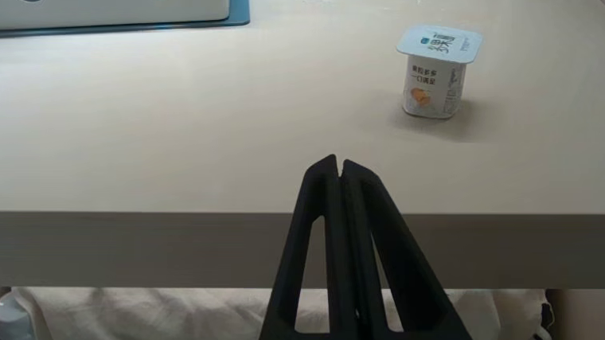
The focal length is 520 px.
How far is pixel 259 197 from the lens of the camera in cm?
37.8

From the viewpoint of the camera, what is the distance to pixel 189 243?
38.5 cm

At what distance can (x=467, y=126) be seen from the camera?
448 mm

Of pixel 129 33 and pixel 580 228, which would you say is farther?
pixel 129 33

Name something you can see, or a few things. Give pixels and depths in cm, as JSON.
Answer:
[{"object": "table", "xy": [103, 145], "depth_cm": 42.5}]

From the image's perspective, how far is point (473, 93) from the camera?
488 mm

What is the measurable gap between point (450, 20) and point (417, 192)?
11.79 inches

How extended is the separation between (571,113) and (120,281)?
1.357ft

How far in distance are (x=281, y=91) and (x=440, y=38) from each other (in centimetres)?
14.8

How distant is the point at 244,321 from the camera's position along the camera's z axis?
0.682 metres

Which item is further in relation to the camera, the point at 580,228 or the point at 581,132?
the point at 581,132

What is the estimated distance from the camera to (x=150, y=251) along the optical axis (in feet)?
1.284

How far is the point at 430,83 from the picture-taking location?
433 millimetres

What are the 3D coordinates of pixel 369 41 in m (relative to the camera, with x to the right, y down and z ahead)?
(0.071, -0.137, 0.565)

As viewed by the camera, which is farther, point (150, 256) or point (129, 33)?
point (129, 33)

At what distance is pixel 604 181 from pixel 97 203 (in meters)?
0.379

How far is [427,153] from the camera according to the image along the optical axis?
42.1 centimetres

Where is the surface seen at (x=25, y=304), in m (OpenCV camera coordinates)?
(-0.370, 0.179, 0.674)
